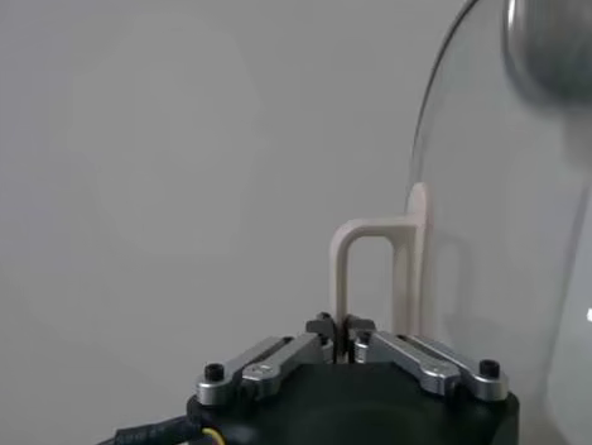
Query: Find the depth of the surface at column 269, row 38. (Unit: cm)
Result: 51 cm, roughly.
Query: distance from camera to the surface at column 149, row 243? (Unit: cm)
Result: Maybe 59 cm.
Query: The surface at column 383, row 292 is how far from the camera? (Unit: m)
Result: About 0.58 m from the camera.
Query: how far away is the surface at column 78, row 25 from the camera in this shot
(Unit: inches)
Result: Looks like 21 in.
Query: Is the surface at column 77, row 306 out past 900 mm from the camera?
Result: no
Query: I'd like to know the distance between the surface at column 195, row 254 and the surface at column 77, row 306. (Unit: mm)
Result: It's about 192 mm.
